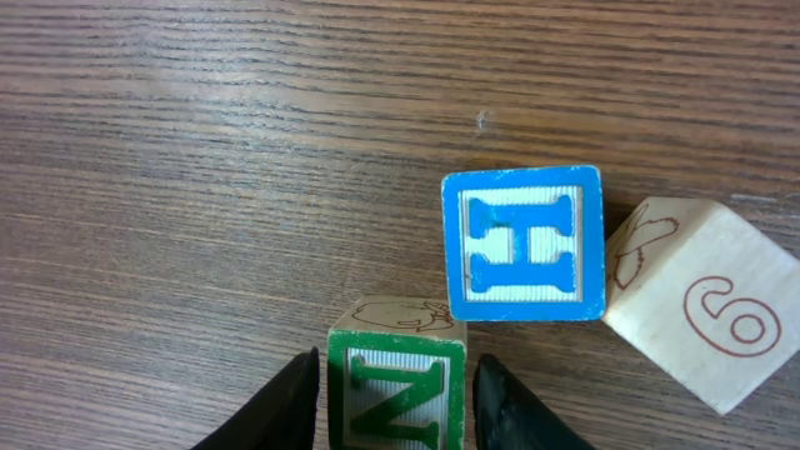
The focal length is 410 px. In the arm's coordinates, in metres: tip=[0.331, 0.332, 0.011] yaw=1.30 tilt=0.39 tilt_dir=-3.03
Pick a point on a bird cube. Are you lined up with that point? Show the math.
Bird cube: pixel (398, 338)
Going straight down, the gripper lands at: (395, 373)
Error right in the picture ≈ 0.002 m
Error up in the picture ≈ 0.014 m
Picture right, in the arm's axes = (cos(yaw), sin(yaw)) = (cos(1.30), sin(1.30)) = (0.267, 0.964)
Picture up, in the arm's axes = (-sin(yaw), cos(yaw)) = (-0.964, 0.267)
Move = error right × picture right + error up × picture up = 0.002 × (0.267, 0.964) + 0.014 × (-0.964, 0.267) = (-0.013, 0.006) m
Target = tip + move = (0.331, 0.332) + (-0.013, 0.006) = (0.318, 0.338) m
Length of the move = √((-0.013)² + 0.006²) = 0.014 m
Lined up (within 0.02 m)? 0.014 < 0.02, so yes
